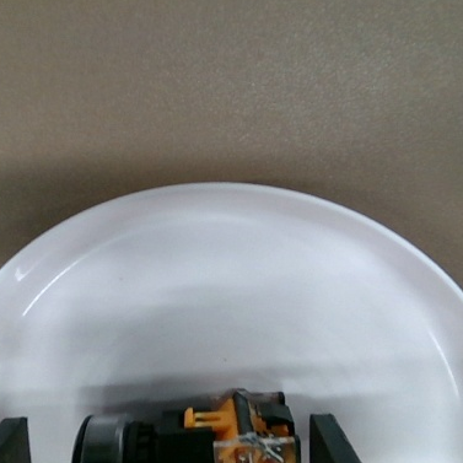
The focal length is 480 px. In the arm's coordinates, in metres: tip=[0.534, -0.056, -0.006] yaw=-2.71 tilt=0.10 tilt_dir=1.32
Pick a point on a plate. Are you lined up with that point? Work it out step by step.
Plate: pixel (175, 295)
Going straight down, the gripper lands at: (169, 424)
Error right in the image ≈ 0.003 m
Error up in the image ≈ 0.045 m
Image right, in the arm's axes = (cos(yaw), sin(yaw)) = (cos(-2.71), sin(-2.71)) = (-0.908, -0.418)
Image up, in the arm's axes = (-sin(yaw), cos(yaw)) = (0.418, -0.908)
Move = error right × image right + error up × image up = 0.003 × (-0.908, -0.418) + 0.045 × (0.418, -0.908) = (0.016, -0.042) m
Target = tip + move = (0.534, -0.056) + (0.016, -0.042) = (0.550, -0.098) m
Distance to move = √(0.016² + (-0.042)²) = 0.045 m
Lined up (within 0.02 m)? 0.045 ≥ 0.02, so no
